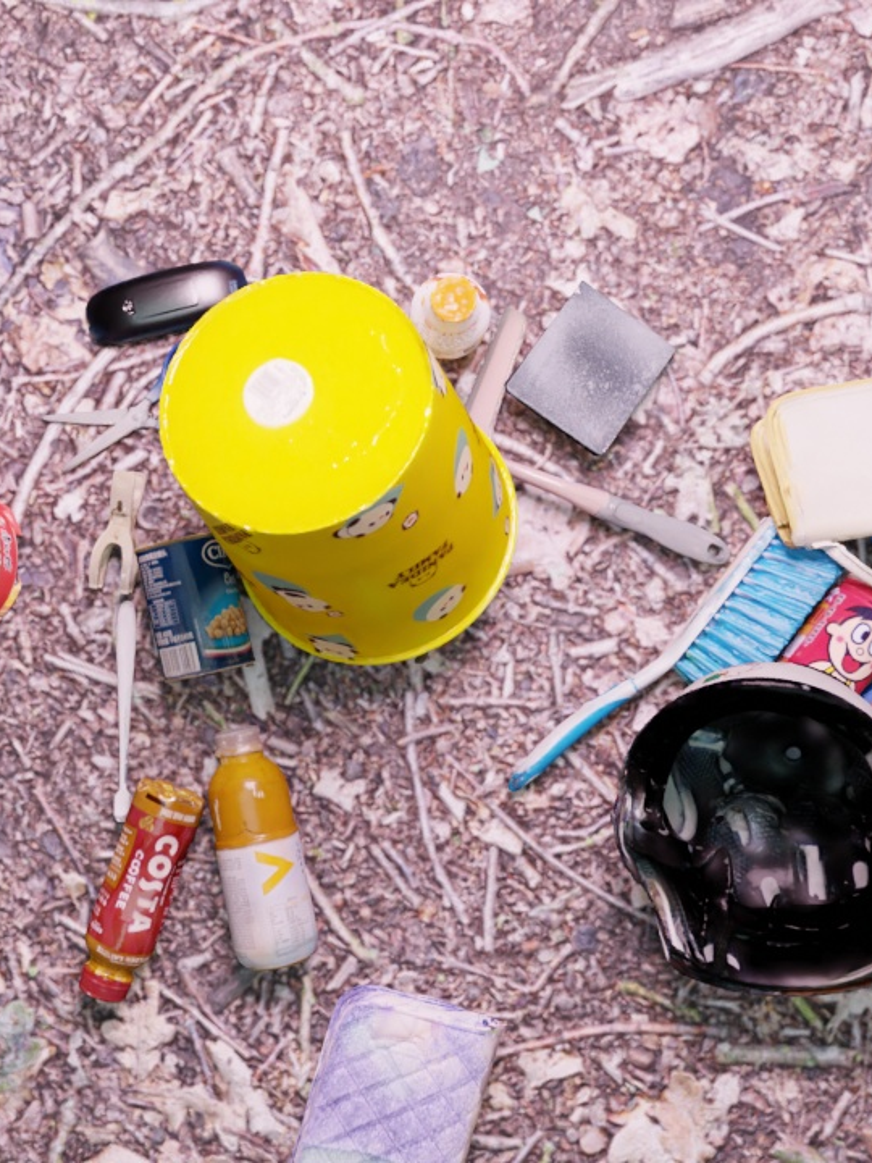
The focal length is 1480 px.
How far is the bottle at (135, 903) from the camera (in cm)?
118.7
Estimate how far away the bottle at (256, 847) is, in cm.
118.0
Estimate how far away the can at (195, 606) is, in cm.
118.0
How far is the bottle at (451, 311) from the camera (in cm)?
116.3
